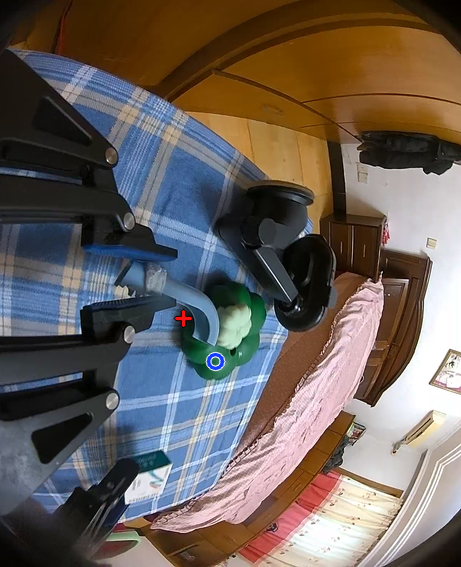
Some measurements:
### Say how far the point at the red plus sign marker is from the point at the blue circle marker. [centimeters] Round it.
about 5 centimetres

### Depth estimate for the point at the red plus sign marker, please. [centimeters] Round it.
about 18 centimetres

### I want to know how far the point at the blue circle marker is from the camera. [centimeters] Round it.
about 18 centimetres

